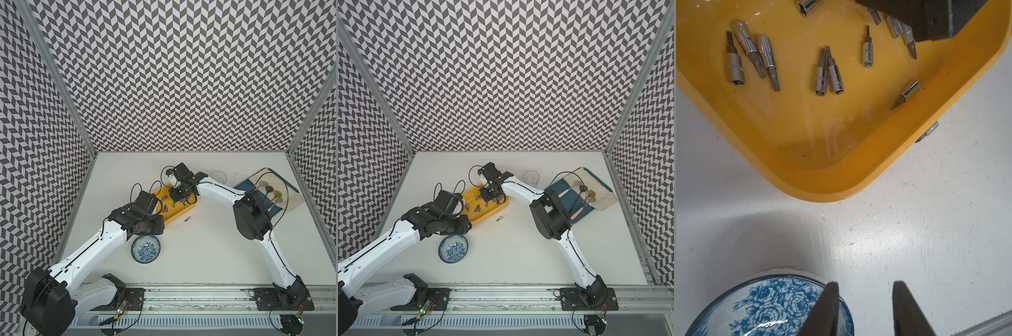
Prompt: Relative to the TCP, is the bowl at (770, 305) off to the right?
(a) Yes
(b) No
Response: (b)

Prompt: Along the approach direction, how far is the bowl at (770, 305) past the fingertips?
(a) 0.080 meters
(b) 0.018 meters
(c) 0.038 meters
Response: (c)

